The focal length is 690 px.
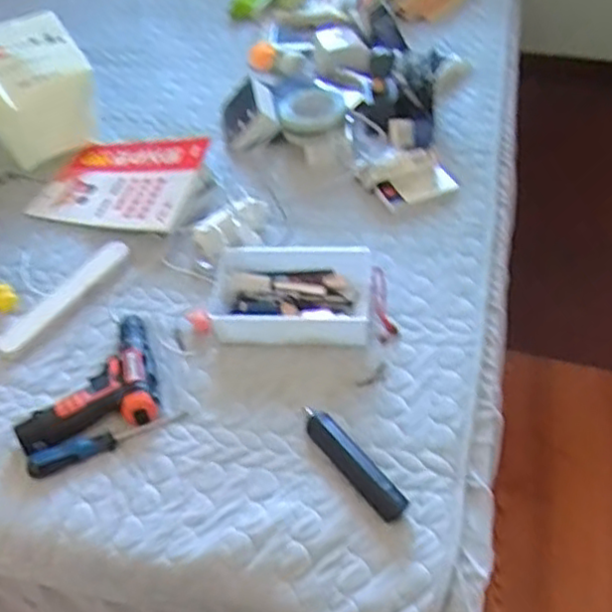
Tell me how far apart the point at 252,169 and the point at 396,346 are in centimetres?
50.4

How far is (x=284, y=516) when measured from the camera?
0.787 meters

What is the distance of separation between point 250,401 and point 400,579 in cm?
29.6

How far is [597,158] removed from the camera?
1658 millimetres

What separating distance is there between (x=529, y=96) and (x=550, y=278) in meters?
0.456

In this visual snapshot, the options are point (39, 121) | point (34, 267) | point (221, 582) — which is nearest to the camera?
point (221, 582)

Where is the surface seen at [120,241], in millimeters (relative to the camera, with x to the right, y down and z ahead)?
(-301, -104, 1108)

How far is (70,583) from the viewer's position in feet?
2.591

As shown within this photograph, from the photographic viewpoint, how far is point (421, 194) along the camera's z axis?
3.858 feet

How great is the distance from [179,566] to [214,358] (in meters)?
0.300

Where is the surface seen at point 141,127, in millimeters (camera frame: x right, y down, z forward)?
(-323, -350, 1337)

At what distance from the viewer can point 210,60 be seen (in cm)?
159.3

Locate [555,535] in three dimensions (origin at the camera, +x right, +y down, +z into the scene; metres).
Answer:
(0.443, 0.406, 1.236)

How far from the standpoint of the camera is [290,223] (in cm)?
119.1

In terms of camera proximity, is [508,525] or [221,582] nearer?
[221,582]

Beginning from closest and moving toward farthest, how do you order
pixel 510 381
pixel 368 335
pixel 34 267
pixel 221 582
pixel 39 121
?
pixel 221 582 → pixel 368 335 → pixel 34 267 → pixel 39 121 → pixel 510 381

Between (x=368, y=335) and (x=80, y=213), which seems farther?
(x=80, y=213)

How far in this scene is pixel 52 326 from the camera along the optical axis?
1005 mm

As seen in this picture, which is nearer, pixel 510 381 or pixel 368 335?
pixel 368 335

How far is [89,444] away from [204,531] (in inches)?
7.64

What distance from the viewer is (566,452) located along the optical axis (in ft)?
4.409

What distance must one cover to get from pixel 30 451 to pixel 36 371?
151mm

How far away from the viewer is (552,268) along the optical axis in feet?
5.778
